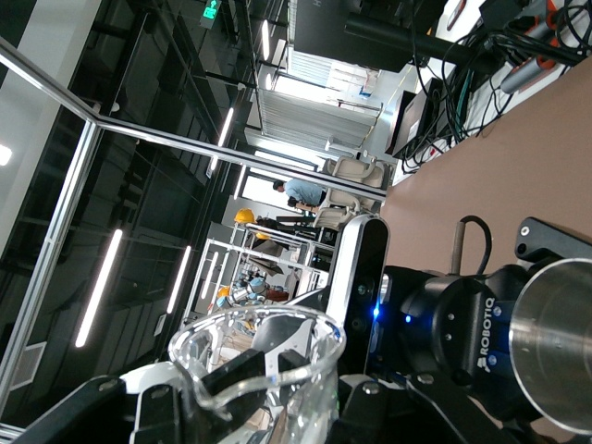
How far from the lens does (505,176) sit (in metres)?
0.582

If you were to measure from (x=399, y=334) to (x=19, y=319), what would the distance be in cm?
148.8

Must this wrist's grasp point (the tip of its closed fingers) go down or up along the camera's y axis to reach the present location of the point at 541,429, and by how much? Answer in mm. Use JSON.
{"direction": "down", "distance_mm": 153}

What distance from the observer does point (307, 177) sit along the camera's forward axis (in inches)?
51.94

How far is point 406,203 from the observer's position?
1089mm

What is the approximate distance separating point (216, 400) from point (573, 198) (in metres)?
0.482

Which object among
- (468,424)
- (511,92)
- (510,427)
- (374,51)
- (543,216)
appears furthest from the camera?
(374,51)

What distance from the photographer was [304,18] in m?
0.872

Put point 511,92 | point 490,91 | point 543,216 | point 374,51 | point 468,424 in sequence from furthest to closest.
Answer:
point 374,51 > point 490,91 > point 511,92 > point 543,216 > point 468,424

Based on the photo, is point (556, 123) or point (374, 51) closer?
point (556, 123)

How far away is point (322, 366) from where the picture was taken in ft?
0.361

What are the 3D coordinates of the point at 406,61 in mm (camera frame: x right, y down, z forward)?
(291, -435, 956)

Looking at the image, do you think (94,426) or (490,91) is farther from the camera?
(490,91)

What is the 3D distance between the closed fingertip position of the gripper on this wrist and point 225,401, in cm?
6.2

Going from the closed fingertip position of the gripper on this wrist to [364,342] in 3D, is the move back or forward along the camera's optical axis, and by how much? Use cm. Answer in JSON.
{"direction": "forward", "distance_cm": 5.0}

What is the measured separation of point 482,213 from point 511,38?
278 mm

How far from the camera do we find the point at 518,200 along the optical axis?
530 mm

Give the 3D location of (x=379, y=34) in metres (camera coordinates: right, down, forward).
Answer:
(0.176, -0.407, 0.766)

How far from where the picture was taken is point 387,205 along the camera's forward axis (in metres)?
1.316

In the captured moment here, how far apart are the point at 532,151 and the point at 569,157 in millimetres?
83

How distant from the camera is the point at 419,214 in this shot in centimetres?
94.2

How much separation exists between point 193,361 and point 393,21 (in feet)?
2.924

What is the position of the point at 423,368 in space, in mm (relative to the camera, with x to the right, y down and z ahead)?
(75, 87, 213)

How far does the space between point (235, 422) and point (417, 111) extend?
3.678ft

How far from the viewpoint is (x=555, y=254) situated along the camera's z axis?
0.169 metres

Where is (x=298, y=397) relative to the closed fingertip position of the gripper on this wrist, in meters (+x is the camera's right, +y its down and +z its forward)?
(0.011, -0.007, -0.057)

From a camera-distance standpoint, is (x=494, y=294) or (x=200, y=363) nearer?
(x=200, y=363)
